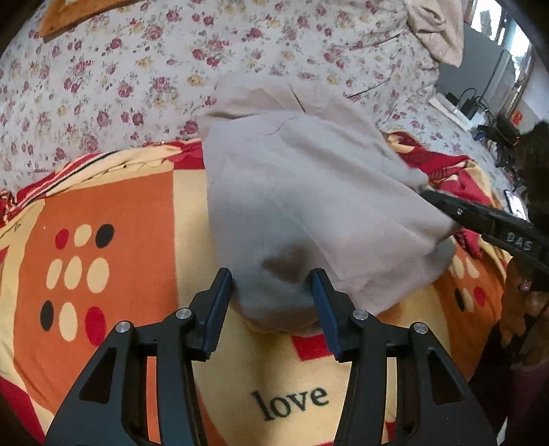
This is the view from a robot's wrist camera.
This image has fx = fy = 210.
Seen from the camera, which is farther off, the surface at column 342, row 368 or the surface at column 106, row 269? the surface at column 106, row 269
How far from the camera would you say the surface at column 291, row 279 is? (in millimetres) 117 millimeters
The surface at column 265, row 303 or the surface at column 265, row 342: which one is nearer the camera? the surface at column 265, row 303
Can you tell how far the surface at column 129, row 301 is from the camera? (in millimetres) 146 millimeters
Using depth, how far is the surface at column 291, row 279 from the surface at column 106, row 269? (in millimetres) 179 millimeters
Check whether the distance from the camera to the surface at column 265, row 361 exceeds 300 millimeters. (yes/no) no
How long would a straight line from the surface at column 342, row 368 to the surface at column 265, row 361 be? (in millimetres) 63 millimeters
